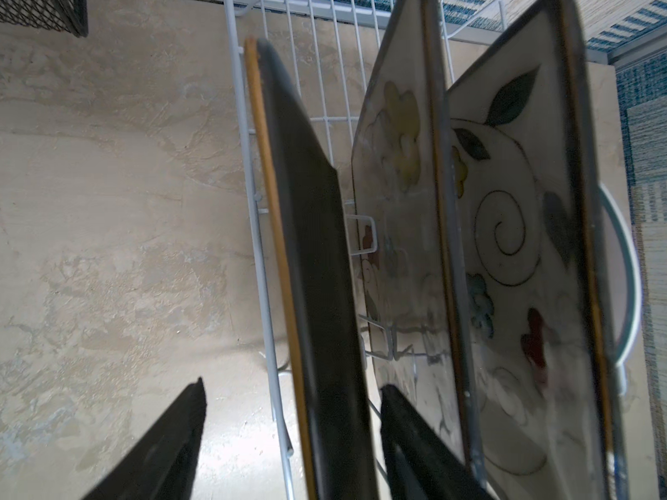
the spot at (x=40, y=441) depth (from camera):
19.0 cm
estimated depth of the spot at (x=134, y=397):
21.9 cm
Euclidean distance the spot at (x=134, y=397) to the spot at (x=213, y=260):
12.6 cm
